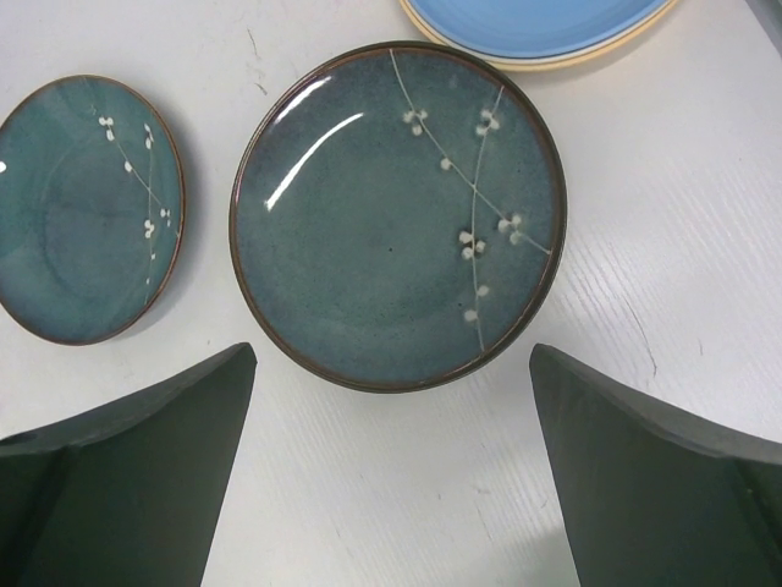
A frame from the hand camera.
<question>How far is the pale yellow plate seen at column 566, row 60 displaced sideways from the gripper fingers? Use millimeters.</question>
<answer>103 millimeters right, approximately.</answer>
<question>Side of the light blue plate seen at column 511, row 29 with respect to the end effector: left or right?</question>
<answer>For the light blue plate seen at column 511, row 29, it's right.</answer>
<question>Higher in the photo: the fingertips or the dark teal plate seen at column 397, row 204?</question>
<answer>In the photo, the dark teal plate seen at column 397, row 204 appears higher than the fingertips.</answer>
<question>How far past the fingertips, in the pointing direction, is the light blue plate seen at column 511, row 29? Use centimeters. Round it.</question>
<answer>I'd say 23 centimeters.</answer>
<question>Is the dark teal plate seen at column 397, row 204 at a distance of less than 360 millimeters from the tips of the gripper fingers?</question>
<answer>yes</answer>
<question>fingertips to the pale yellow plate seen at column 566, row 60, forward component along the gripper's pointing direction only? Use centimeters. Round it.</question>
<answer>Still 20 centimeters.</answer>
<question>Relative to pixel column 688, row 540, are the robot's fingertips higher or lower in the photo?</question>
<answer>The robot's fingertips are higher in the photo.</answer>
